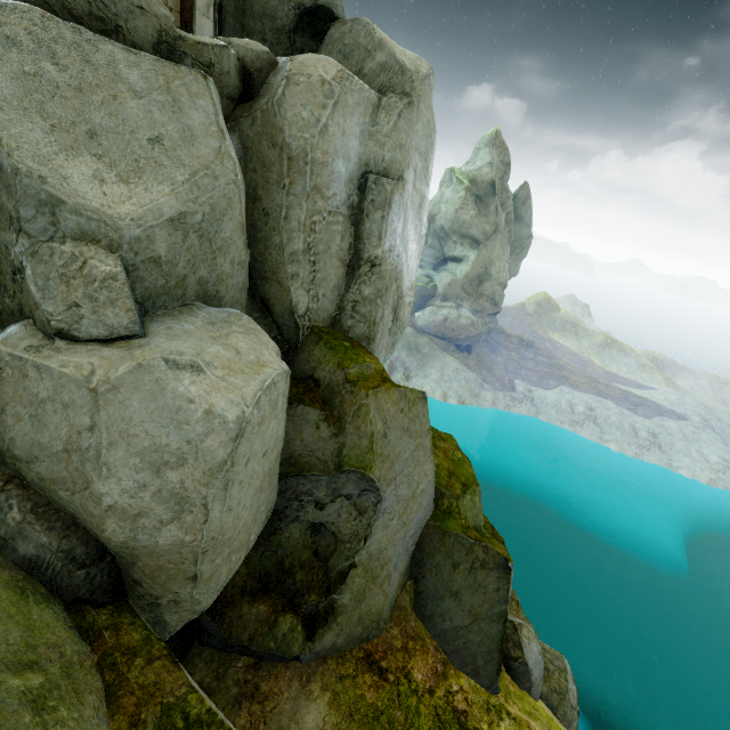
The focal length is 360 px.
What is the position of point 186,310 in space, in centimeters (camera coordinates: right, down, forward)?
(-354, -107, 723)

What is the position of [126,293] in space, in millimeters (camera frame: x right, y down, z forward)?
(-3724, -1111, 5688)

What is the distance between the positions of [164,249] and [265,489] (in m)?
5.16

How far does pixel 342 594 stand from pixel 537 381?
49091 mm

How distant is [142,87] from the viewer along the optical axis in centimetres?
635

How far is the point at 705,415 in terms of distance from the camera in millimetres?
50625

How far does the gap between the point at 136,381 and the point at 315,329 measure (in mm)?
5804

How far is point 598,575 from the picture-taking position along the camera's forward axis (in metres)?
35.4

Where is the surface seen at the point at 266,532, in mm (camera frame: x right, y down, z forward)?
(-2625, 4446, 9711)

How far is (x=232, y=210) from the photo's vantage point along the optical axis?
7.66 m

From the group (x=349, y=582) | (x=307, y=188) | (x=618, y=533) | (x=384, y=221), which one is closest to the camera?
(x=307, y=188)

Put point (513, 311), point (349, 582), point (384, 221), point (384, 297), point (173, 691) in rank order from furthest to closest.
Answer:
point (513, 311)
point (384, 297)
point (384, 221)
point (349, 582)
point (173, 691)

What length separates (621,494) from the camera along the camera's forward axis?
38.7 m

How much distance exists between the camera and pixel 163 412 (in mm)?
5500

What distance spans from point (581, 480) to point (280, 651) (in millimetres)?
40344

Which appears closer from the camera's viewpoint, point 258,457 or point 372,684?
point 258,457

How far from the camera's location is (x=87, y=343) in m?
5.58

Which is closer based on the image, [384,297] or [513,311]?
[384,297]

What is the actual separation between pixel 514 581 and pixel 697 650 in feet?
50.9

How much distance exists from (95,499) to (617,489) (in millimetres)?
47511

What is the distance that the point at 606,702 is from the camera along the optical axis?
94.1 ft

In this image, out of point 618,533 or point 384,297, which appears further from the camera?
point 618,533

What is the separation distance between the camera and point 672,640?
32.6 metres
